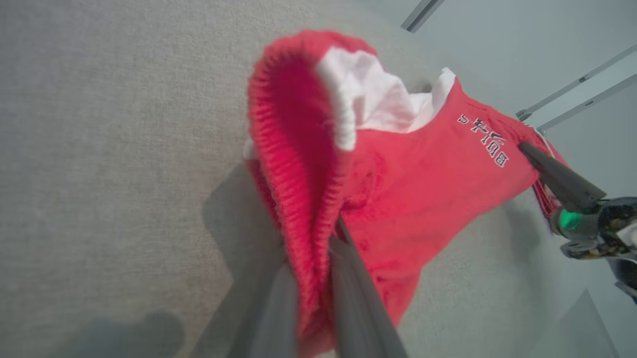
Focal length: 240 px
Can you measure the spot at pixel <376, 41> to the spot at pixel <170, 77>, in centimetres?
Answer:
Looks like 24.3 cm.
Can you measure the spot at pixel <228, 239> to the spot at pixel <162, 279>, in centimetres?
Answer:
Looks like 3.0 cm.
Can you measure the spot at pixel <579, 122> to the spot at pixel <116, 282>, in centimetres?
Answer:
Looks like 165.6 cm.
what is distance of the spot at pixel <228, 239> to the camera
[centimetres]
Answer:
The camera is 11.5 cm from the spot at pixel <228, 239>.
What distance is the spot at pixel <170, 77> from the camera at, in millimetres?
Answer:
About 131 mm from the camera.
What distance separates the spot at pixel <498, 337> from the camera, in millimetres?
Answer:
About 204 mm.
